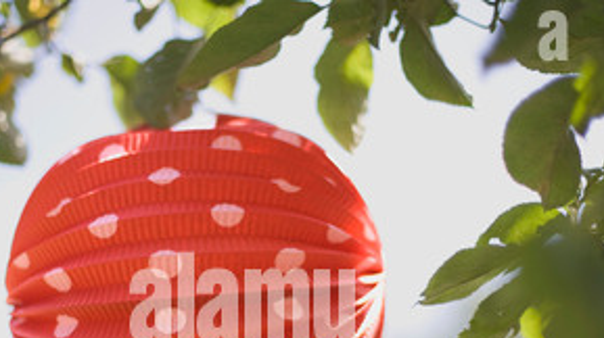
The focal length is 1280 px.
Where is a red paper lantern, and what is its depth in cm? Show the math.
Location: (195, 297)
Opposite edges: (11, 322), (379, 268)
Span in pixels = sqrt((379 - 11)^2 + (322 - 268)^2) = 372 px
True span: about 24.2 cm
Depth = focal length * true span / span in pixels = 1280 * 24.2 / 372 = 83.3 cm
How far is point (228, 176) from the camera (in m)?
0.823
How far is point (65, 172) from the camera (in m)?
0.854
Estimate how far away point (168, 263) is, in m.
0.799
